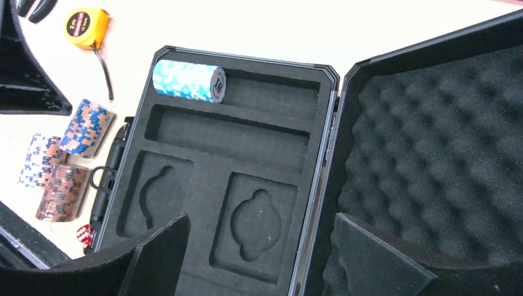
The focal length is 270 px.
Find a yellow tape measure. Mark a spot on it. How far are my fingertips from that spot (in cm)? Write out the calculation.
Where the fingertips would meet: at (262, 217), depth ≈ 14.6 cm
Yellow tape measure: at (86, 24), depth ≈ 37.4 cm
Ahead = object depth - fingertip depth = 37.4 - 14.6 = 22.8 cm
Right of the fingertips ≈ -25.3 cm
Down from the fingertips ≈ -21.5 cm
Total distance = sqrt(ahead^2 + right^2 + down^2) = sqrt(22.8^2 + (-25.3)^2 + (-21.5)^2) = 40.3 cm
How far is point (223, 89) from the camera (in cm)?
29.4
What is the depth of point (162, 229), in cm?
10.8
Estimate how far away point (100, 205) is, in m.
0.319
